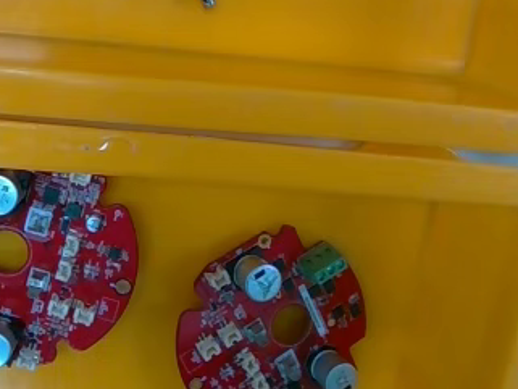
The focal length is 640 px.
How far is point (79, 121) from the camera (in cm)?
19.8
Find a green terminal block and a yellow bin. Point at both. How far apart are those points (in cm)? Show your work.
Green terminal block: at (321, 262), depth ~ 27.6 cm
Yellow bin: at (463, 297), depth ~ 26.3 cm
Gap across the image ~ 5.8 cm
Depth gap = 27.6 - 26.3 = 1.3 cm
Distance = sqrt(gap across the image**2 + depth gap**2) = sqrt(5.8**2 + 1.3**2) = 5.9 cm
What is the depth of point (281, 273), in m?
0.279
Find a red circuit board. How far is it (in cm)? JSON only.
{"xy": [212, 352], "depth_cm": 26.9}
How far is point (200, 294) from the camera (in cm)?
27.0
